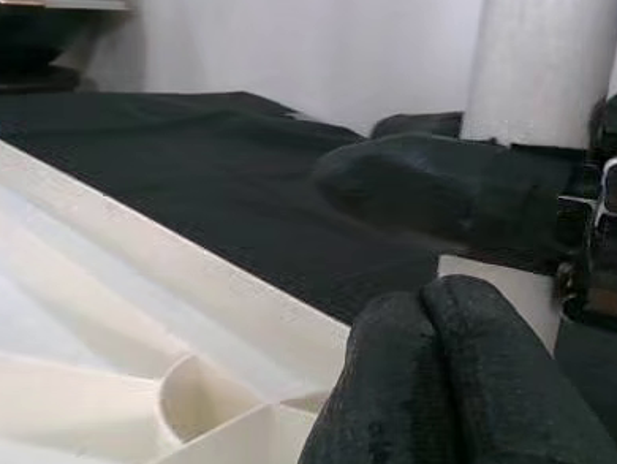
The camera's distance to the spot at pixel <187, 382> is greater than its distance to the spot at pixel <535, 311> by 47 mm.
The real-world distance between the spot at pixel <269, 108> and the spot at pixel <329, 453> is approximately 821 mm.
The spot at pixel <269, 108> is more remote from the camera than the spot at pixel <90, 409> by 657 mm.
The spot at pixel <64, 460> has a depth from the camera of 213 mm.
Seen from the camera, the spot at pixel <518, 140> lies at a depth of 146 mm.
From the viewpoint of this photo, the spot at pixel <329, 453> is 62 mm away.
